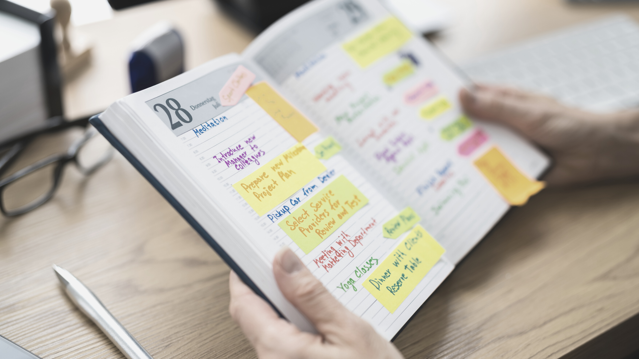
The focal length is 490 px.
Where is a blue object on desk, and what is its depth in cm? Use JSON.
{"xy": [156, 57], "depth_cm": 38.9}
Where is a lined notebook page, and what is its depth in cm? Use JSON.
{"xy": [256, 149], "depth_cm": 29.5}
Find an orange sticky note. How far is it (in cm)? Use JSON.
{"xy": [281, 111], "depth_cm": 32.0}
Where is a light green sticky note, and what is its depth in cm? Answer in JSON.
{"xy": [400, 223], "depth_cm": 31.9}
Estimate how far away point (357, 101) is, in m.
0.367
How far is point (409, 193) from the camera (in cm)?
34.7
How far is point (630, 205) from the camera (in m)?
0.405
